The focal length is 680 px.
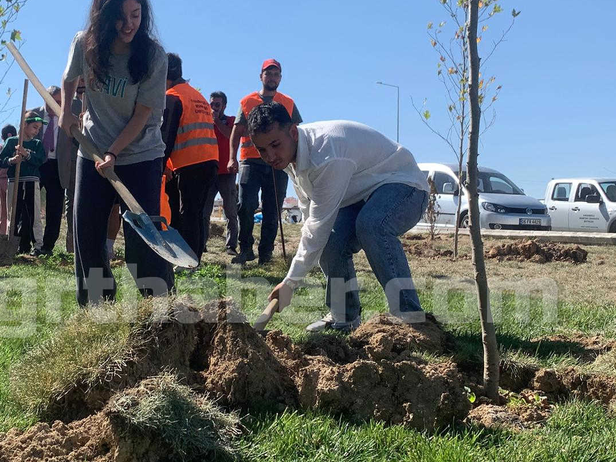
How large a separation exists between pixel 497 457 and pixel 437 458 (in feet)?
0.68

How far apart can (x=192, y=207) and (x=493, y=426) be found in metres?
3.67

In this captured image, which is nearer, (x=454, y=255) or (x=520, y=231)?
(x=454, y=255)

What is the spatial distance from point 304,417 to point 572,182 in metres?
15.7

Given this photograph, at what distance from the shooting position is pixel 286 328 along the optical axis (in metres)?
4.12

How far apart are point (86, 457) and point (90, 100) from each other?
7.00ft

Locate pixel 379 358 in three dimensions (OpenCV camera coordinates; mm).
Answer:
(323, 598, 3278)

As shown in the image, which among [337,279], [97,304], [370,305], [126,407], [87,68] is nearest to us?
[126,407]

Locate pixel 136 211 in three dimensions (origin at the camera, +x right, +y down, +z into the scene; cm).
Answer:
(-88, -10, 340)

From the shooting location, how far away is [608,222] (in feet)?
51.7

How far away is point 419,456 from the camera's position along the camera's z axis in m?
2.29

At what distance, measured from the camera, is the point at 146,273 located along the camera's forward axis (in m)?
3.55

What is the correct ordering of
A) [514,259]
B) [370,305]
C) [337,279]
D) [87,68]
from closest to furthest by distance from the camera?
1. [87,68]
2. [337,279]
3. [370,305]
4. [514,259]

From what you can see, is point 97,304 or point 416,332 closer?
point 97,304

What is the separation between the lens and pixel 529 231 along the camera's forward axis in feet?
49.4

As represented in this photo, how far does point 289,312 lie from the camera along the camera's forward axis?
4.75m

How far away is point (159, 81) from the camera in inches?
139

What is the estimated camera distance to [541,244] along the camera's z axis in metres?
9.63

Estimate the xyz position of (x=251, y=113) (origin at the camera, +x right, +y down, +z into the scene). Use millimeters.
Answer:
(-313, -645, 3735)

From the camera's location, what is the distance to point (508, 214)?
1582 cm

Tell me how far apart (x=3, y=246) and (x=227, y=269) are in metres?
2.42

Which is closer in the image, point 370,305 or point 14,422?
point 14,422

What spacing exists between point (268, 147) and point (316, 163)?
1.02 ft
